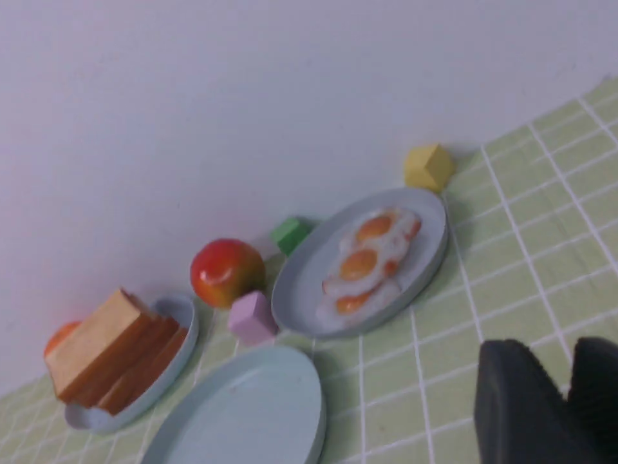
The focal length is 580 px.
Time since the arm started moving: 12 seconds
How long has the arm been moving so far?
12 seconds

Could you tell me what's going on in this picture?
A tilted view of a tiled surface shows plates with food-like items on them, a round red object and a few small coloured blocks, with a dark gripper part at the lower right corner.

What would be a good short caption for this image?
Plates and colourful blocks on tiles

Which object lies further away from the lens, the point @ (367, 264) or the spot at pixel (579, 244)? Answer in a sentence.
When the point @ (367, 264) and the spot at pixel (579, 244) are compared by camera distance, the farther is the point @ (367, 264).

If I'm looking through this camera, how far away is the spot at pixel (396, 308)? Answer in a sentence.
The spot at pixel (396, 308) has a depth from the camera of 457 millimetres.

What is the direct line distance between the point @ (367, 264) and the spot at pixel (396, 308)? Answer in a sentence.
A straight line from the point @ (367, 264) to the spot at pixel (396, 308) would be 65 millimetres long.

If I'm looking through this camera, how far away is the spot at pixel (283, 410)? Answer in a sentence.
Along the camera's viewing axis, the spot at pixel (283, 410) is 460 millimetres out.

